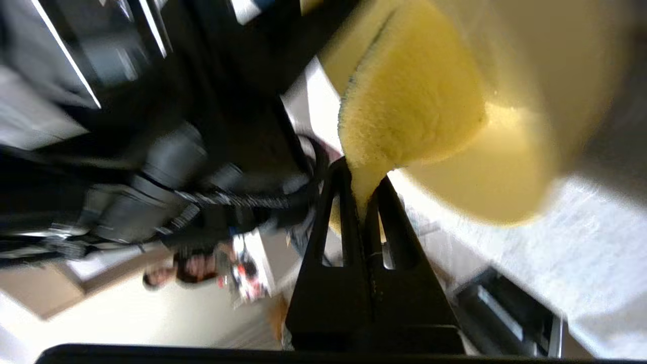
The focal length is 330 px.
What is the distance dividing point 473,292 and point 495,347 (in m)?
0.10

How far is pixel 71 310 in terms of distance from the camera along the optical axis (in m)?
3.22

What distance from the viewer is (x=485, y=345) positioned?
15.65 inches

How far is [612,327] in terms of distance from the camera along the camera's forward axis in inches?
7.32

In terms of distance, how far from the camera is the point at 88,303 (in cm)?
330.6

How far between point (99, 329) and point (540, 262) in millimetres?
4454

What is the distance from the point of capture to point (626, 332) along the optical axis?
18.1 centimetres

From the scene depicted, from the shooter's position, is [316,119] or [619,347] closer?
[619,347]

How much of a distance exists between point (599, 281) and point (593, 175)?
0.06m

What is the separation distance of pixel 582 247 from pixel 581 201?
0.098ft

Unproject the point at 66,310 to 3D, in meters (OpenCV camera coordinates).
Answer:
(-2.573, 1.235, 3.204)

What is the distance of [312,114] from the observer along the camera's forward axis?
1.331 ft

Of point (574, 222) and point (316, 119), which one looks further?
point (316, 119)

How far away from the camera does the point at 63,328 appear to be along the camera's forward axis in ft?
10.70

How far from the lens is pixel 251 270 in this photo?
1.77m

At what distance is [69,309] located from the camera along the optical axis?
126.67 inches

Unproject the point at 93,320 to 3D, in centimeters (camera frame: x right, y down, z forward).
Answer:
(-245.6, 142.3, 341.4)

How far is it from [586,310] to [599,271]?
3.4 centimetres

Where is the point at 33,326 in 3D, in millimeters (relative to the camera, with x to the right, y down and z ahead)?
(-2779, 1339, 3071)

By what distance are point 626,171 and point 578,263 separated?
0.191 feet
